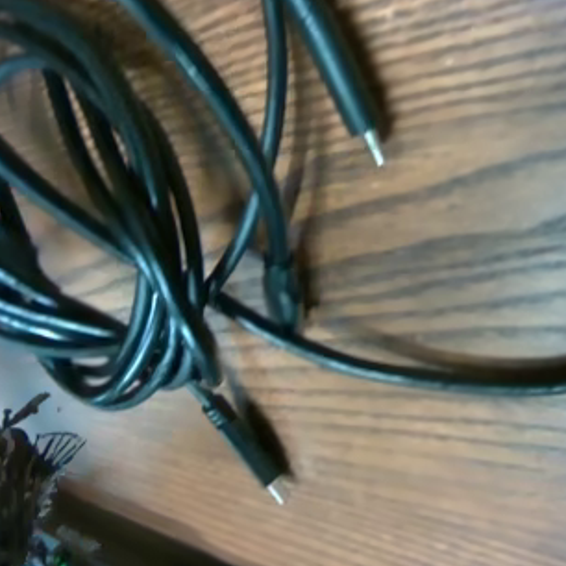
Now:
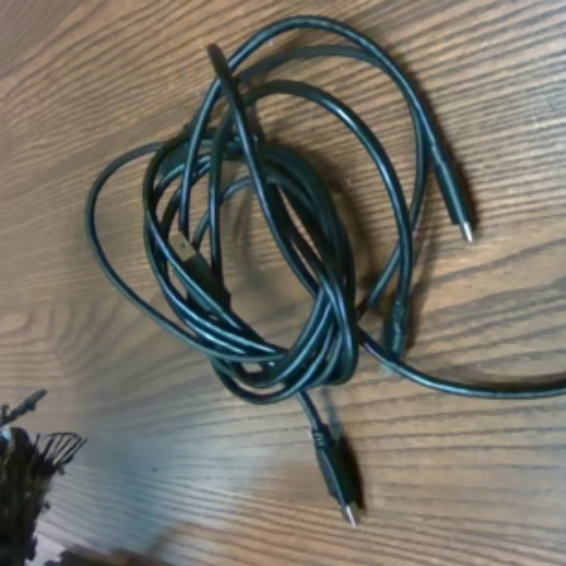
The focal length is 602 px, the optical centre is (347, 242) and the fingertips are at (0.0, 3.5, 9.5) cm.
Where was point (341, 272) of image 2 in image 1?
[163, 247]
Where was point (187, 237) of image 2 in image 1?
out of view
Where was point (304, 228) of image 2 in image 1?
[96, 152]
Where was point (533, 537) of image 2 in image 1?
[508, 535]
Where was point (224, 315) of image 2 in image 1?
[29, 291]
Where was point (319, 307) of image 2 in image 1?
[143, 295]
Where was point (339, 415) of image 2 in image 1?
[238, 378]
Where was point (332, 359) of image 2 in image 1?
[185, 357]
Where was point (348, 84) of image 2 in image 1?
out of view
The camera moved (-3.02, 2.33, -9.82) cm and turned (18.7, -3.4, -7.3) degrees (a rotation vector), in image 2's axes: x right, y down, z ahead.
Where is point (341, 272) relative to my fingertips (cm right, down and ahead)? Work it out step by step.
Same point in image 1: (163, 247)
Lens distortion: small
With the camera's turn undone = (163, 247) rotated by (-18.7, 3.4, 7.3) degrees = (181, 426)
Shift in x = 181 − 341 = -160 px
Pixels from centre = 181 − 347 = -166 px
Depth = (focal length × move right − pixels from centre × move ahead) ÷ shift = (602 × (-3.02) − (-166) × (-9.82)) ÷ (-160) = (-1818.04 − 1630.12) ÷ (-160) = -3448.16 ÷ (-160) = 21.6 cm
Right of the camera = (x − centre x) × depth ÷ focal length = (341 − 347) × 21.6 ÷ 602 = -0.2 cm
Down from the camera = (y − centre y) × depth ÷ focal length = (272 − 242) × 21.6 ÷ 602 = 1.1 cm
From the fingertips = (right, down, depth) − fingertips = (-0.2, 1.1, 21.6) − (0.0, 3.5, 9.5) = (-0.2, -2.4, 12.1) cm
Between the fingers? no
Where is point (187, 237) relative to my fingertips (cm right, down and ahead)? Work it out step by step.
Same point in image 1: out of view, so can't triangulate
Estimated depth ≈ 27.0 cm
Right of the camera = (x − centre x) × depth ÷ focal length = (187 − 347) × 27.0 ÷ 602 = -7.2 cm
Down from the camera = (y − centre y) × depth ÷ focal length = (237 − 242) × 27.0 ÷ 602 = -0.2 cm
From the fingertips = (right, down, depth) − fingertips = (-7.2, -0.2, 27.0) − (0.0, 3.5, 9.5) = (-7.2, -3.7, 17.5) cm
Between the fingers? no
